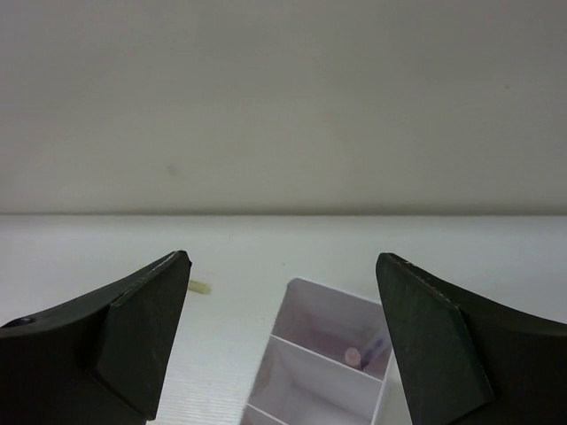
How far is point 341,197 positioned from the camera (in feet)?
1.653

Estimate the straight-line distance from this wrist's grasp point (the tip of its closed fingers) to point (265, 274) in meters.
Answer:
0.327

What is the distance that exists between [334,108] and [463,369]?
363 mm

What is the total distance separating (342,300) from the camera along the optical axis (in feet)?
0.934

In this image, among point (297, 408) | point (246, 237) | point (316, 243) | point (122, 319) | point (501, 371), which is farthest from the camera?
point (246, 237)

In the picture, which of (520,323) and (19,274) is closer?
(520,323)

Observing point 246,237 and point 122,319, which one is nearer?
point 122,319

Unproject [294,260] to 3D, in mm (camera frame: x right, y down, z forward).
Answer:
(19, 68, 477)

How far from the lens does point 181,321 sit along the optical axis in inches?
17.33

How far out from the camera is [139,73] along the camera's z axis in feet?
1.354

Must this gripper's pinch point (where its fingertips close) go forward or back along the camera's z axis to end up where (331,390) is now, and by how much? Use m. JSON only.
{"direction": "forward", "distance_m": 0.161}

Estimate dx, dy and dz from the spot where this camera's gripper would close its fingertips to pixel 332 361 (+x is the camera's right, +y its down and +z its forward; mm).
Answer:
(39, 92, 110)

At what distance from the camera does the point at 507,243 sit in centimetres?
43.3

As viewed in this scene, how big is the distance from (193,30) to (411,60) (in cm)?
22.8

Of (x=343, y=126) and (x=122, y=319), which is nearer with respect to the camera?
(x=122, y=319)

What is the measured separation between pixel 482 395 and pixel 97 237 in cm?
62.2

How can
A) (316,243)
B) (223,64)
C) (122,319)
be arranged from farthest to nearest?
(316,243) > (223,64) > (122,319)

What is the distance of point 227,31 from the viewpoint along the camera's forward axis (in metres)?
0.360

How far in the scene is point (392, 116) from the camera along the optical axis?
400 millimetres

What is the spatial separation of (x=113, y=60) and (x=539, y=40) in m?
0.444

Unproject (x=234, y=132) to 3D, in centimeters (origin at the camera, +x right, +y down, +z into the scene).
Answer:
(-6.0, -10.2, 45.3)

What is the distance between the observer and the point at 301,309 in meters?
0.315

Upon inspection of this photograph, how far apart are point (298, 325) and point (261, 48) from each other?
0.283 meters

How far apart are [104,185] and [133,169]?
8.0 cm

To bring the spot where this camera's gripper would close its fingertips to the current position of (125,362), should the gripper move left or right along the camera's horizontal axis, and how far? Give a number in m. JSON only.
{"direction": "left", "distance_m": 0.042}

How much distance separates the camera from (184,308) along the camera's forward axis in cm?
45.4

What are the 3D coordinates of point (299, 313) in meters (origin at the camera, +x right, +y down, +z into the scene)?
(0.017, 0.093, 0.315)
